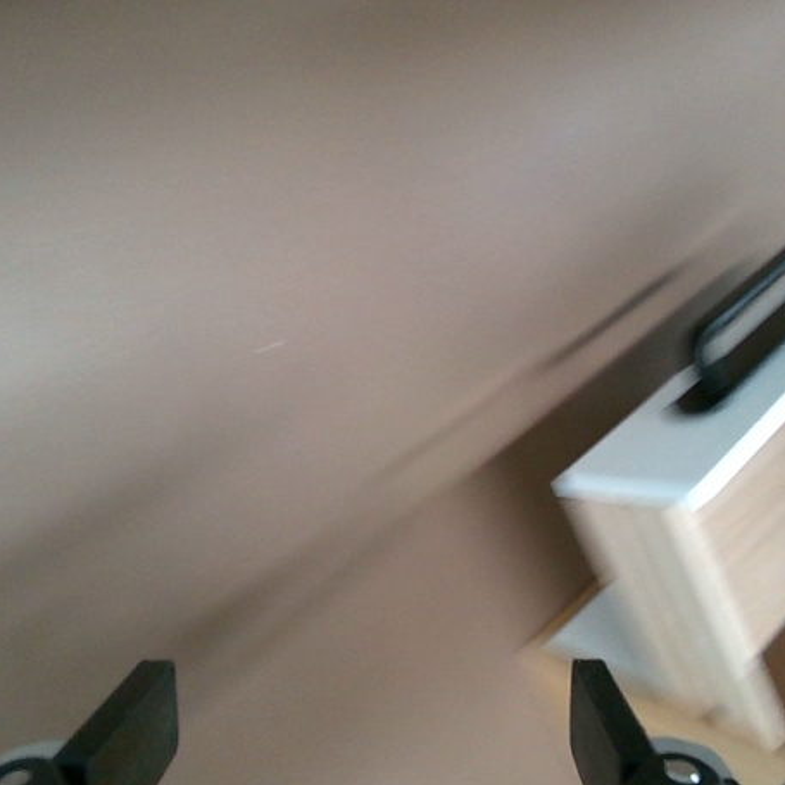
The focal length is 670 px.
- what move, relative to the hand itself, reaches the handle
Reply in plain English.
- Head 16.2cm right, 7.2cm up and 18.6cm forward.
